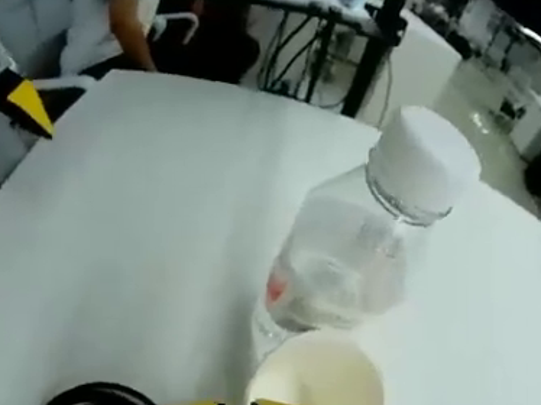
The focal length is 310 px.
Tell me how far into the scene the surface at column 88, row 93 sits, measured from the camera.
35.3 cm
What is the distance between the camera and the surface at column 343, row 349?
12.1 cm
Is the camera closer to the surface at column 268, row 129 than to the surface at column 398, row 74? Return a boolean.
true
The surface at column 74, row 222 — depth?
22.4 cm
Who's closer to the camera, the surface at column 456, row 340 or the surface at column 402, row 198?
the surface at column 402, row 198
